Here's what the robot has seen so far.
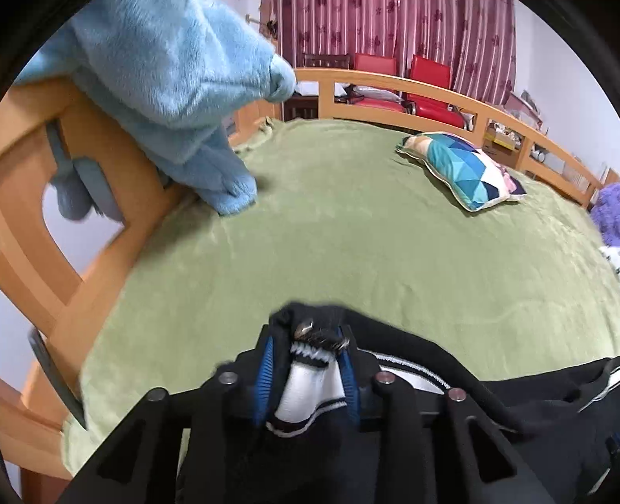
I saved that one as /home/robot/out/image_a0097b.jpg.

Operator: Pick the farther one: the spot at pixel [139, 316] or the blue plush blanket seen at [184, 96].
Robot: The spot at pixel [139, 316]
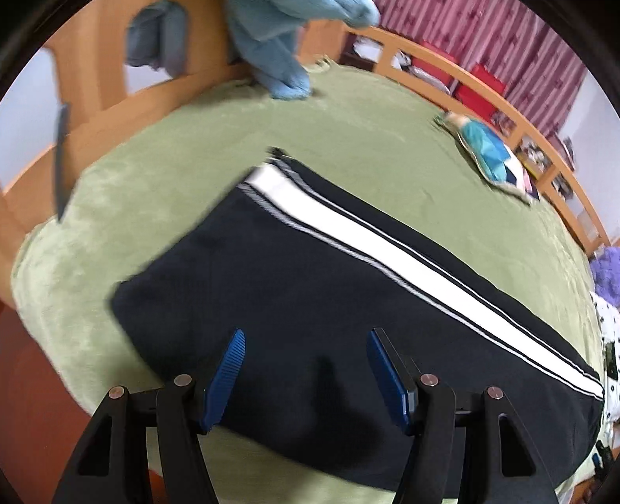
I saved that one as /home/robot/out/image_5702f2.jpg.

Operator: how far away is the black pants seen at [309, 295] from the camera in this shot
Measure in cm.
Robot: 17.3 centimetres
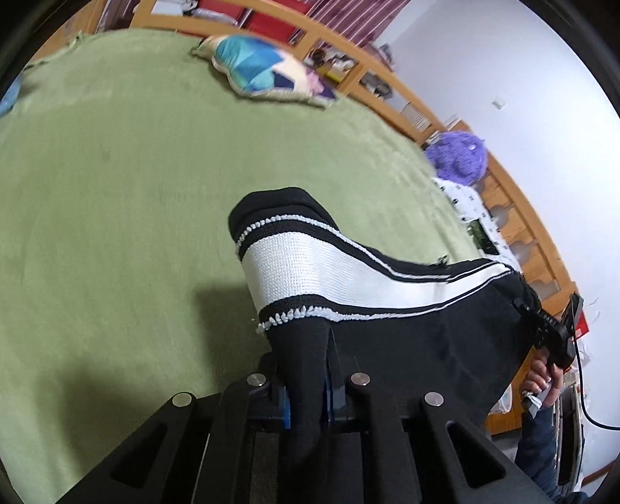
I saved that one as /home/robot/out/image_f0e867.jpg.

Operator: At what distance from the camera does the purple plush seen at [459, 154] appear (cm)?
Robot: 111.7 centimetres
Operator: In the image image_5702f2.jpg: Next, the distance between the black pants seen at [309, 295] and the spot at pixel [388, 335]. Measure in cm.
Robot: 7.0 centimetres
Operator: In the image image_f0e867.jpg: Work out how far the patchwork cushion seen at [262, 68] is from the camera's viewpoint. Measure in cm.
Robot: 39.2 centimetres
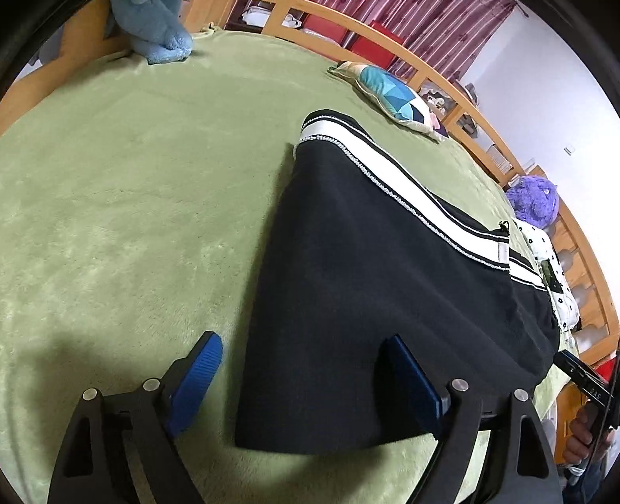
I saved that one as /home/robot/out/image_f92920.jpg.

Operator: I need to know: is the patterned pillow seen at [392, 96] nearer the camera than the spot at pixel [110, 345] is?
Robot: Nope
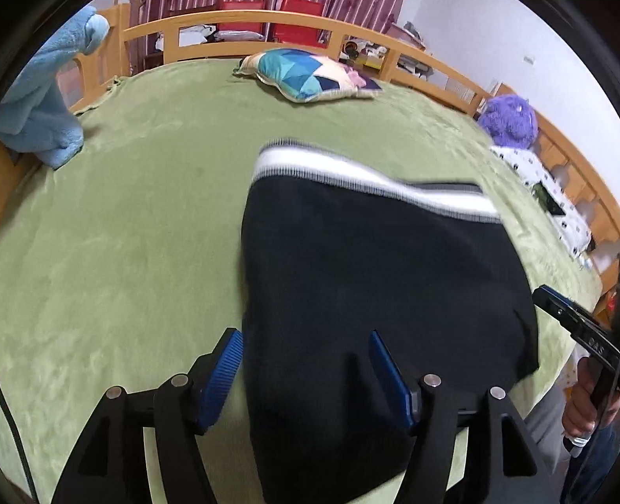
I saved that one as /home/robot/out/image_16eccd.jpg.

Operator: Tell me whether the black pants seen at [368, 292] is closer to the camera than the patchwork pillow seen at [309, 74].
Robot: Yep
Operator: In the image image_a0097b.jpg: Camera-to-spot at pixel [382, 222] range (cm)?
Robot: 44.5 centimetres
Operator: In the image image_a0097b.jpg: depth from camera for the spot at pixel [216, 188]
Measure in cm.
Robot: 44.0 centimetres
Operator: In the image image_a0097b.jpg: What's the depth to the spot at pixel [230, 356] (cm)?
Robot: 25.3 centimetres
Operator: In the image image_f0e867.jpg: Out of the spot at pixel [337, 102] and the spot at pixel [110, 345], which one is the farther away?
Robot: The spot at pixel [337, 102]
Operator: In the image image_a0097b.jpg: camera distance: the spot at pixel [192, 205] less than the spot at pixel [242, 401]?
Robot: Nope
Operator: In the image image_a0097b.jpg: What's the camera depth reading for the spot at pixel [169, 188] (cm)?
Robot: 43.8 centimetres
